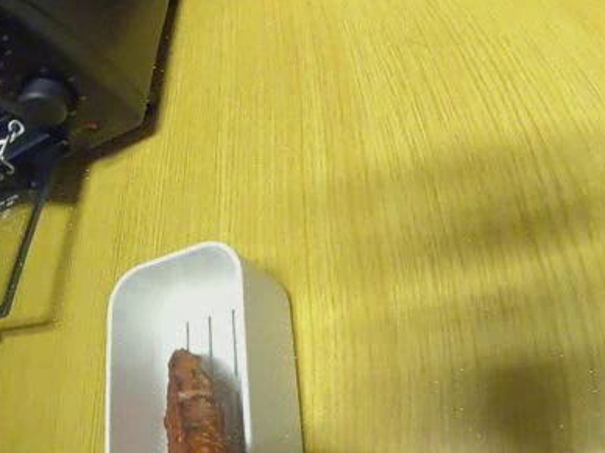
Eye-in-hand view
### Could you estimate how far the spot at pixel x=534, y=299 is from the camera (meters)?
Its depth is about 0.185 meters.

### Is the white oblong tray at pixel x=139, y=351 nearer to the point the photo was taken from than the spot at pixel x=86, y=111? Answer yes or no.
yes

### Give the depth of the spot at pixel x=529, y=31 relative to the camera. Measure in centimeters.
It's roughly 24.9 centimeters from the lens.

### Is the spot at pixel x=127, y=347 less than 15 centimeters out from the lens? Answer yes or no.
no

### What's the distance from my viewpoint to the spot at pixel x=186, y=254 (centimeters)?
21.0 centimeters from the camera.

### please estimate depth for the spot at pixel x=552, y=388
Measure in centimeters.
About 16.5 centimeters from the camera.

